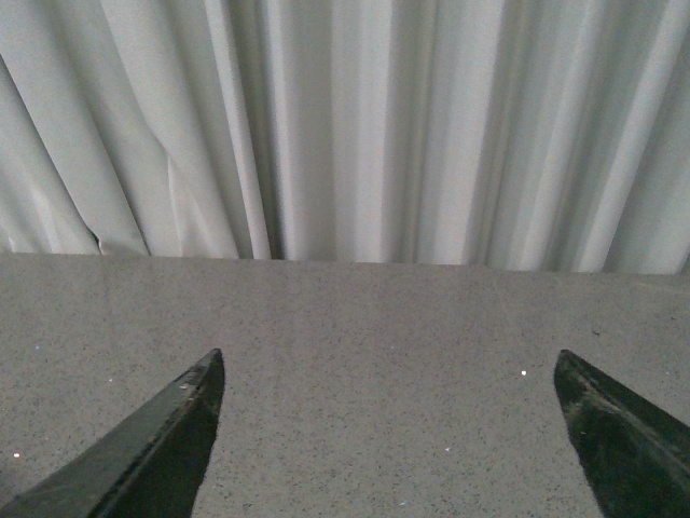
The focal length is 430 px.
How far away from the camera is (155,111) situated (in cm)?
56.6

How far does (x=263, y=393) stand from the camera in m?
0.461

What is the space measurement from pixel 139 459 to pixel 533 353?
52.2 cm

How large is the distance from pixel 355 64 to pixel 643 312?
0.521 m

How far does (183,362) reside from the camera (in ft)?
1.649

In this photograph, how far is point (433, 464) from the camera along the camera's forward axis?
0.387 metres

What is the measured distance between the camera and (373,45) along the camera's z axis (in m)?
0.555

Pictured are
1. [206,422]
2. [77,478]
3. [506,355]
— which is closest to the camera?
[77,478]

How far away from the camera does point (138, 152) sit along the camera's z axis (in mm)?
642

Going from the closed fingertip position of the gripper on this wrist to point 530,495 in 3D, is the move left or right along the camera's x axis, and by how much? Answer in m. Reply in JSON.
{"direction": "right", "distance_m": 0.150}

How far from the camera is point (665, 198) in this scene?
0.623 m

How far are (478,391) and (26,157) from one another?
2.304 feet

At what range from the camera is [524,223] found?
26.67 inches

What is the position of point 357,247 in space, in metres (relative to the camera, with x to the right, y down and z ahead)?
(0.020, -0.028, 0.735)

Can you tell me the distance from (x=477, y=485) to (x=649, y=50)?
1.779ft

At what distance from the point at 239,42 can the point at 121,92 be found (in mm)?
183

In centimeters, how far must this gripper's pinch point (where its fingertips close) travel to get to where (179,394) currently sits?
4.4

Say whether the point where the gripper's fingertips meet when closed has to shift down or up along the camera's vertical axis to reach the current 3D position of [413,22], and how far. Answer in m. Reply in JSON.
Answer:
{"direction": "up", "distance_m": 0.336}

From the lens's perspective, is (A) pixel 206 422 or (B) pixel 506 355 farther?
(B) pixel 506 355

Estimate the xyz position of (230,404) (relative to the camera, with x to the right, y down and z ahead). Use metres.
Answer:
(-0.121, 0.147, 0.449)

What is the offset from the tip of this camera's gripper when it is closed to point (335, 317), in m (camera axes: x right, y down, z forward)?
(-0.021, 0.049, 0.475)

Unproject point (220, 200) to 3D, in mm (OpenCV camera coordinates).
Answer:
(-196, -100, 672)

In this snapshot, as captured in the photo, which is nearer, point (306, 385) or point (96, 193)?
point (306, 385)

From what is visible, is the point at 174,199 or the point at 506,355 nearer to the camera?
the point at 506,355

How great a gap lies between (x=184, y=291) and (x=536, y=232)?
0.544 meters

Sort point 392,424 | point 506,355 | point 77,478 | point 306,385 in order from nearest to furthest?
point 77,478 → point 392,424 → point 306,385 → point 506,355

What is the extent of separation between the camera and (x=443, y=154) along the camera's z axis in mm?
642
